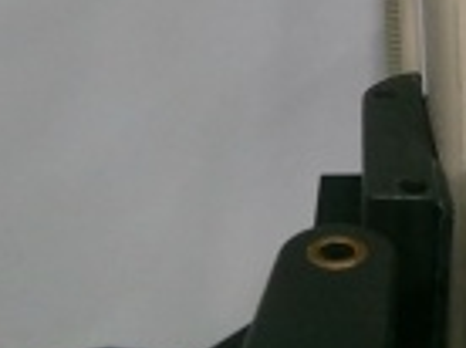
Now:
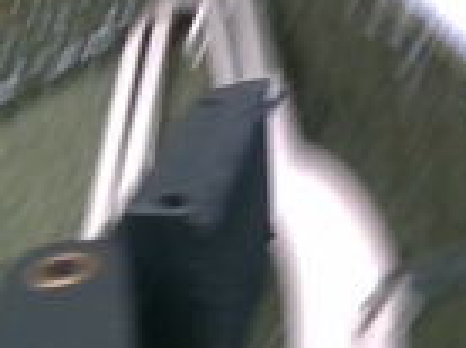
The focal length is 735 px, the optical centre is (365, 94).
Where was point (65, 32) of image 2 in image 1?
out of view
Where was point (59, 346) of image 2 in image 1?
on the gripper
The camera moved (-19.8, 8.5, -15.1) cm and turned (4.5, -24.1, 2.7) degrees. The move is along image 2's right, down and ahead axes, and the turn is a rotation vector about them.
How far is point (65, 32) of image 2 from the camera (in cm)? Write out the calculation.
Match in image 1: out of view, so can't triangulate
Depth by eye ≈ 35.0 cm
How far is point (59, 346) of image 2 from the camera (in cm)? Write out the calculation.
Match in image 1: it moves with the camera, so can't triangulate
Depth by eye ≈ 6.0 cm
